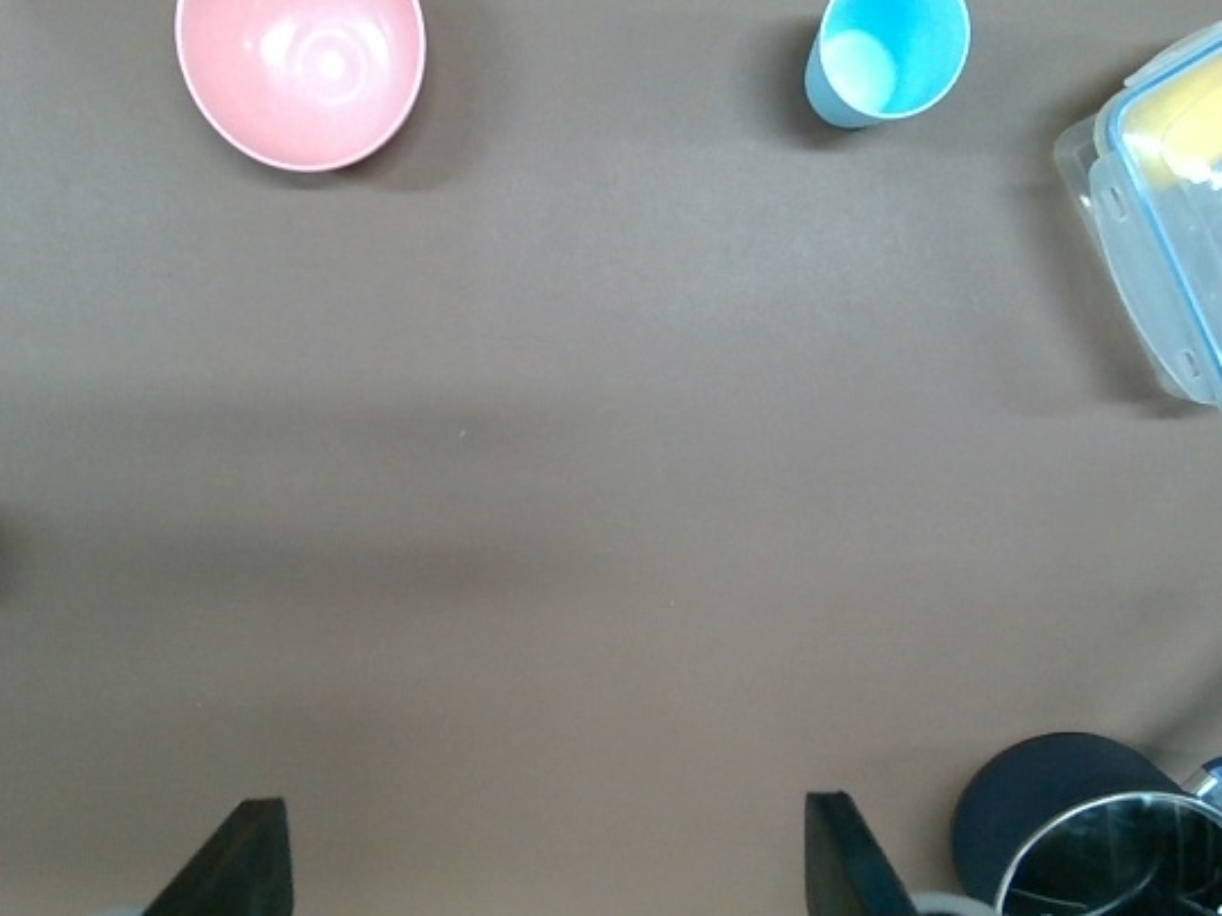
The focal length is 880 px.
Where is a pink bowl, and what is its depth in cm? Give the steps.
Location: (298, 30)
Edge pixels: (180, 55), (422, 55)
Size in the image = 422 − 180 = 242 px
Actual size ≈ 13.0 cm
Distance from the camera = focal length × actual size ÷ size in the image = 880 × 13.0 ÷ 242 = 47.3 cm
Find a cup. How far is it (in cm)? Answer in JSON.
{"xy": [892, 41], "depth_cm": 49.8}
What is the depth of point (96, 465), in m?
0.569
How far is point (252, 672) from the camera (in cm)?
59.9
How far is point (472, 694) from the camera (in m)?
0.601
